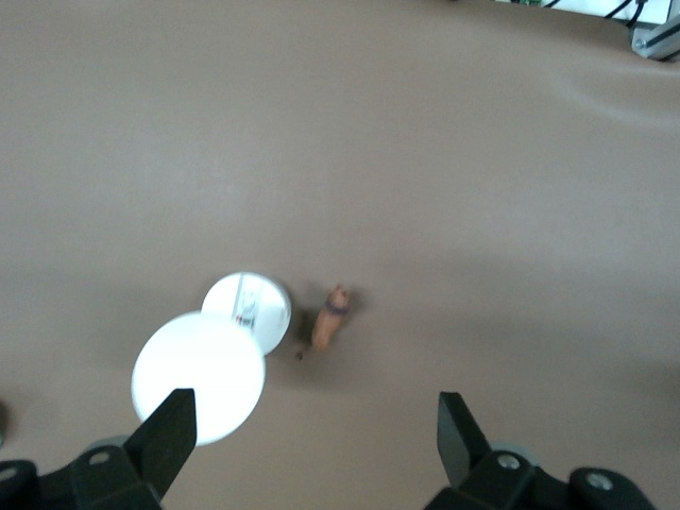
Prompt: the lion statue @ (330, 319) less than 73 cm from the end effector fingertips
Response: yes

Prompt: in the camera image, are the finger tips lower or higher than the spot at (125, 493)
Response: higher

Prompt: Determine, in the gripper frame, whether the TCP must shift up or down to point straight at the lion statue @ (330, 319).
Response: down

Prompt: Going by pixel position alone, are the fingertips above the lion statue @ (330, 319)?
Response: no

